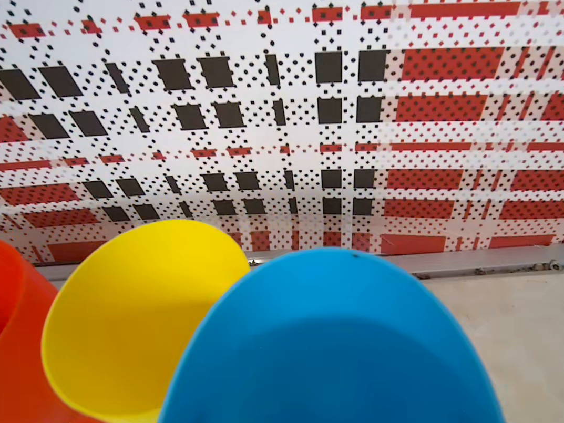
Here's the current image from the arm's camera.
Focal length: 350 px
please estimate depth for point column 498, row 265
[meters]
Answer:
0.330 m.
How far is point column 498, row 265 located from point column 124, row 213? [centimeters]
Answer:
38.1 cm.
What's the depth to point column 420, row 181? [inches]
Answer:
12.4 in.
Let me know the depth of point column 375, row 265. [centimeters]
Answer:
9.5 cm.
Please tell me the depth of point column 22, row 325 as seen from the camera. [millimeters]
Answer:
157 mm.
